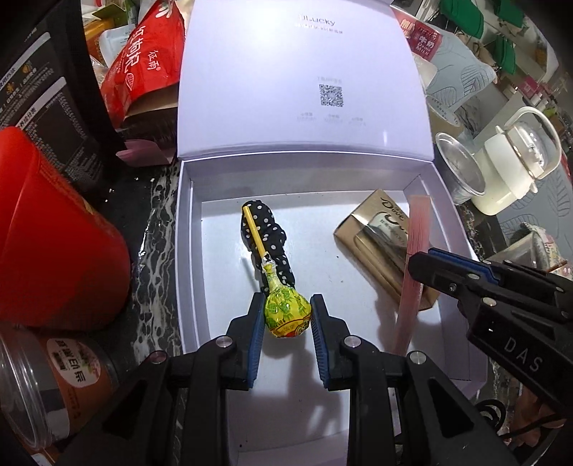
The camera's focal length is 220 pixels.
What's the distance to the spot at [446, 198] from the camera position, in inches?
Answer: 6.3 inches
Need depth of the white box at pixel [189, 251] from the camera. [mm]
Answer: 131 millimeters
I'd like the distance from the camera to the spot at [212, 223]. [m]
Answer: 0.172 meters
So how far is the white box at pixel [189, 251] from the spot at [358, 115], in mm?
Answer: 157 millimeters
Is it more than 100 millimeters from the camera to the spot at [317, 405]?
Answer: yes
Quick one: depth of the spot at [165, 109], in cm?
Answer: 13.5 centimeters
